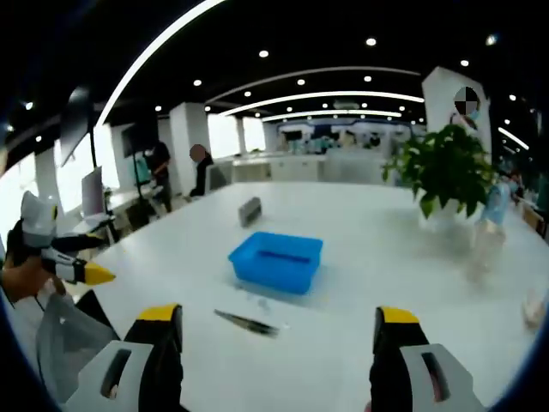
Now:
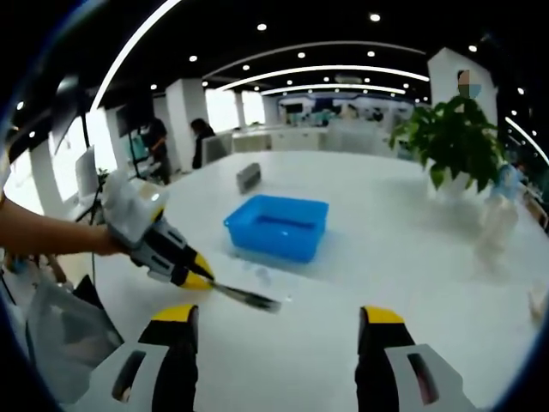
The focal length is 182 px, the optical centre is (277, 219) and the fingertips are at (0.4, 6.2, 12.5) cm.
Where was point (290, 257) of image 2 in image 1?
[288, 289]
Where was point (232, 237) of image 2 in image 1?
[235, 270]
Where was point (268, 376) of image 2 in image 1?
[269, 391]
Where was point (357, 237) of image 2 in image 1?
[349, 269]
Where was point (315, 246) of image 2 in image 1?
[310, 280]
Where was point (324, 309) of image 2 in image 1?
[319, 334]
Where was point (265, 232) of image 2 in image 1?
[265, 266]
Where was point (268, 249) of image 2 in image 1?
[268, 282]
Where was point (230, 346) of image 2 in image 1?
[234, 365]
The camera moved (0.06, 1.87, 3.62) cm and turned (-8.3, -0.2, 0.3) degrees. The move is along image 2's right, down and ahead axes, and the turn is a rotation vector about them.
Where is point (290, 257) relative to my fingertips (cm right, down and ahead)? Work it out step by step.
Same point in image 1: (288, 289)
Lens distortion: small
Without the rotation = (288, 289) rotated by (8.3, 0.2, -0.3) degrees = (288, 260)
Disparity in y = 260 - 257 = 3 px, too small to triangulate
Depth ≈ 29.4 cm
Right of the camera = (x - centre x) · depth / focal length = (290 - 277) · 29.4 / 182 = 2.1 cm
Down from the camera = (y - centre y) · depth / focal length = (257 - 219) · 29.4 / 182 = 6.1 cm
From the fingertips = (right, down, depth) - fingertips = (2.1, 6.1, 29.4) - (0.4, 6.2, 12.5) = (1.7, -0.1, 16.9) cm
Between the fingers? no
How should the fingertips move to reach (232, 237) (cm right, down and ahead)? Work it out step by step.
Same point in image 1: (235, 270)
Lens distortion: small
Without the rotation = (235, 270) rotated by (8.3, 0.2, -0.3) degrees = (237, 243)
Disparity in y = 243 - 237 = 6 px, too small to triangulate
Depth ≈ 33.3 cm
Right of the camera ≈ -8.4 cm
Down from the camera ≈ 3.3 cm
From the fingertips = (right, down, depth) - fingertips = (-8.4, 3.3, 33.3) - (0.4, 6.2, 12.5) = (-8.8, -2.9, 20.8) cm
Between the fingers? no
